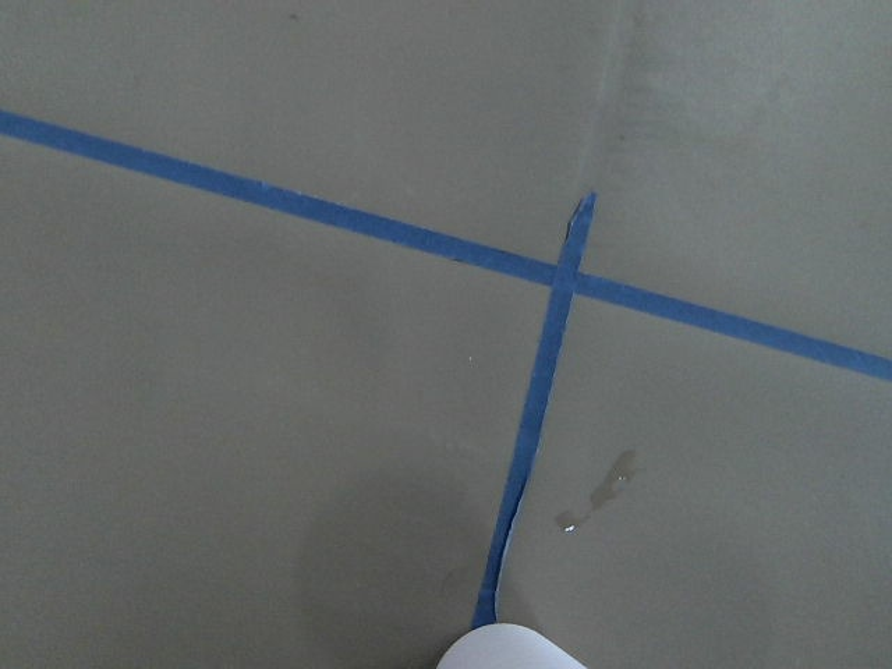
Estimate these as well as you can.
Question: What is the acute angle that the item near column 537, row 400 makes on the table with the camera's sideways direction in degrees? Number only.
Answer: 75

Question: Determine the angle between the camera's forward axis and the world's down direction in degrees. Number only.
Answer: 9

